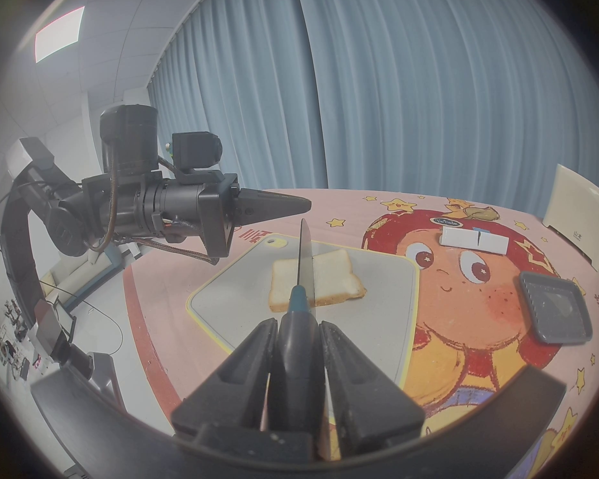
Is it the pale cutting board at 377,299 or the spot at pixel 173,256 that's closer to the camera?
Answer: the pale cutting board at 377,299
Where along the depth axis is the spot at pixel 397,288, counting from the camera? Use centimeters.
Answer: roughly 16.3cm
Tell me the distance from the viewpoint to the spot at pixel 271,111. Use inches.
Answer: roughly 38.5in
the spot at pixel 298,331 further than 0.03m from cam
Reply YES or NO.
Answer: YES
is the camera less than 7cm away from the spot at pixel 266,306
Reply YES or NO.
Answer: NO
